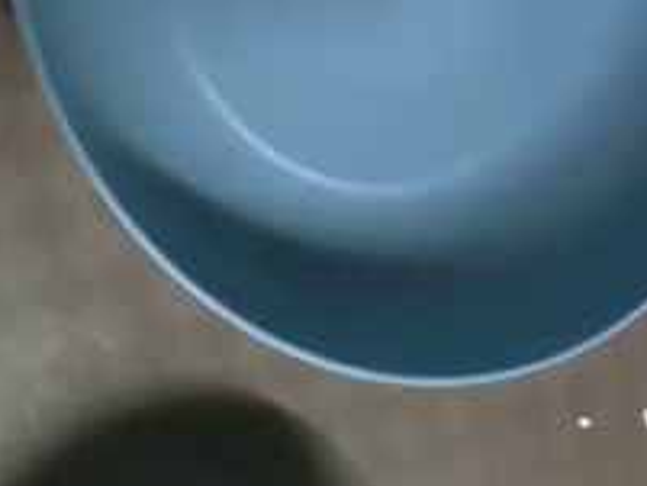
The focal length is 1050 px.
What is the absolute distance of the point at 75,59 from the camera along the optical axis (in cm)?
22.4

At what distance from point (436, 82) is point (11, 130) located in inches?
4.32

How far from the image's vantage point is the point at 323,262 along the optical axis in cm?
26.6

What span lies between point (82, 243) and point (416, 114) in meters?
0.093

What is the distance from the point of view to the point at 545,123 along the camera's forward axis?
294 millimetres

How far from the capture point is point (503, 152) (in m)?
0.291

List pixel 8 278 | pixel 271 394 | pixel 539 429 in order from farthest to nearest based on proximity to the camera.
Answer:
1. pixel 539 429
2. pixel 271 394
3. pixel 8 278

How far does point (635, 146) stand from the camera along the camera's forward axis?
0.945 ft

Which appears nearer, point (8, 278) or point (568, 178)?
point (8, 278)

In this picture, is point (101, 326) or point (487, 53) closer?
point (101, 326)

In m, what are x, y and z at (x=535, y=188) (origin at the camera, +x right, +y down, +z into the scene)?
(0.060, -0.015, 0.290)

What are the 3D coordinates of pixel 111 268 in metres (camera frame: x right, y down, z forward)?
(-0.050, 0.006, 0.253)

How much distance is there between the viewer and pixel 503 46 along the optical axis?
289 millimetres

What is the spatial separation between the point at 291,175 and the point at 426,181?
3.9cm

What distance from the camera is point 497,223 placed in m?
0.287

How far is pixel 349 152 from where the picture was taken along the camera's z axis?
27.4 centimetres

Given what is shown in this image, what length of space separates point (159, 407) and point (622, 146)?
0.145 meters

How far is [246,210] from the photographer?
26.0cm

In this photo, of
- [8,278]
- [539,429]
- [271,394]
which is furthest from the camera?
[539,429]

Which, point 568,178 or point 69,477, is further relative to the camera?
point 568,178

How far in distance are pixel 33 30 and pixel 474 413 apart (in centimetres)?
16.7

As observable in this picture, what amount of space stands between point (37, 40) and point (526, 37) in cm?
14.8

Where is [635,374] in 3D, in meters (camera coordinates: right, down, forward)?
(0.098, 0.041, 0.321)
